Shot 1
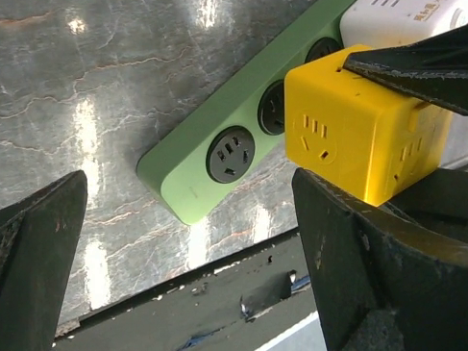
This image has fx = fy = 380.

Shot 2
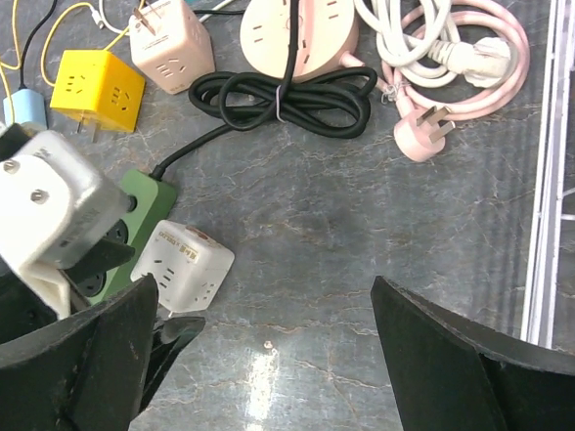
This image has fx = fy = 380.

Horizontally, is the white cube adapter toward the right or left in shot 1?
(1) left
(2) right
2
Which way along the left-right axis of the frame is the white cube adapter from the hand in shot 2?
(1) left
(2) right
1
